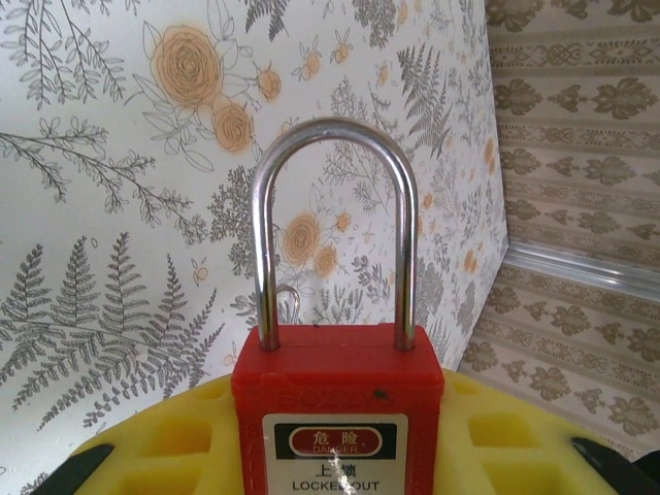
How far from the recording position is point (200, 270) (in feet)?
0.81

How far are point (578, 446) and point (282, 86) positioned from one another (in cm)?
25.3

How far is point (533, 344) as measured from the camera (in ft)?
2.71

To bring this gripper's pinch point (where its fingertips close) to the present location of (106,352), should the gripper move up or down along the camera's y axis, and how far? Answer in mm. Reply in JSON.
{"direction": "down", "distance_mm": 21}

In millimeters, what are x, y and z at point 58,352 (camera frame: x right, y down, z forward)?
(-132, 50, 191)

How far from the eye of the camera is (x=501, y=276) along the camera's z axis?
3.067ft

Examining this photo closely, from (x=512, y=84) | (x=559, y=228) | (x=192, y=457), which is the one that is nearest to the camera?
(x=192, y=457)

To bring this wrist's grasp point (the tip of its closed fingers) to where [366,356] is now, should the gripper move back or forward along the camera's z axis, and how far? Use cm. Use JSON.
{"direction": "back", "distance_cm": 1.8}

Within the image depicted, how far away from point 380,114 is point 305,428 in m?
0.33

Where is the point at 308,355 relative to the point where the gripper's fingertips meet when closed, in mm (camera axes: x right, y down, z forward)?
(-6, -14, -17)

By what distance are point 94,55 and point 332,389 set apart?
0.18 metres

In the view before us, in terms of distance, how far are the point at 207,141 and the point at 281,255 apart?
0.10 m

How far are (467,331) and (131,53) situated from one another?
0.75m

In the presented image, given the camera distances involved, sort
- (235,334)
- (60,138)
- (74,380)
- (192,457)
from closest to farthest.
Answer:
(192,457)
(60,138)
(74,380)
(235,334)

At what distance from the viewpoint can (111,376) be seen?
216mm

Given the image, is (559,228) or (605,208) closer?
(605,208)

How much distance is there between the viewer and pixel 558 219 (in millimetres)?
791

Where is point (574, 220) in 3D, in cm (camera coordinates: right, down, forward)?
(46.7, -5.4, 77.1)

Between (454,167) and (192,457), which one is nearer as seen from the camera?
(192,457)

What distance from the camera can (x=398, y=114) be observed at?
38.9 centimetres

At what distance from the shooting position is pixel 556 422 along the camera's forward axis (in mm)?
71

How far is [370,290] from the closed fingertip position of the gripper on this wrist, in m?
0.34

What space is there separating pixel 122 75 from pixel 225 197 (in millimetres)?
86

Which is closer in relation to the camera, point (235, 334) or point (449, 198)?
point (235, 334)

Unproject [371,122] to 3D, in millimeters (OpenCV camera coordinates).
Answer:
(34, -111, 354)

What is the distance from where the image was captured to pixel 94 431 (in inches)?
2.69

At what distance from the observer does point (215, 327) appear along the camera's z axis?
0.875 ft
